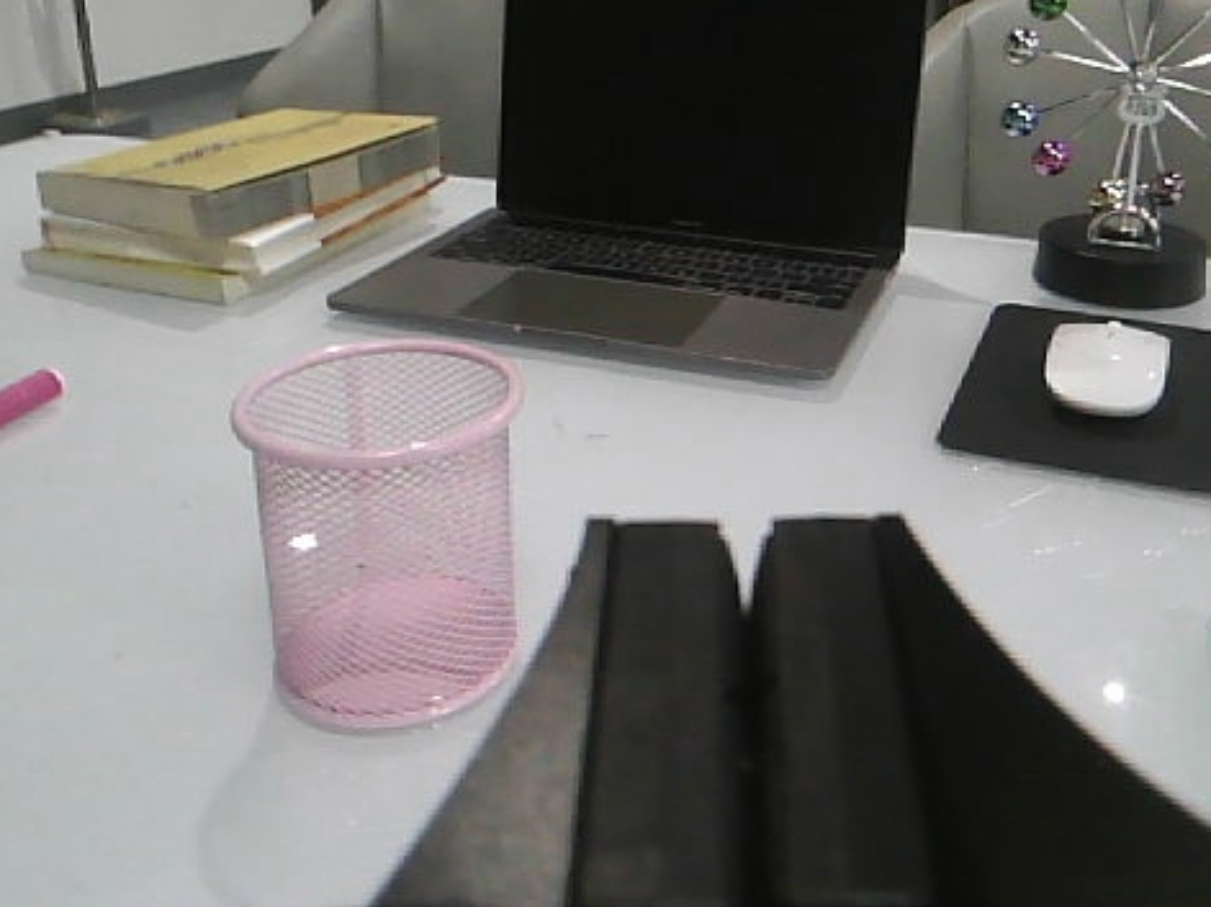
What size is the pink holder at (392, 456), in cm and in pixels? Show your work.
Physical size ≈ 12.7 cm
Opposite edges: (376, 343), (376, 725)
Size in pixels = 725 − 343 = 382 px
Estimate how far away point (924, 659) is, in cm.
9.2
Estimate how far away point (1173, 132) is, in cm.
102.9
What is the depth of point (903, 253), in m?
0.836
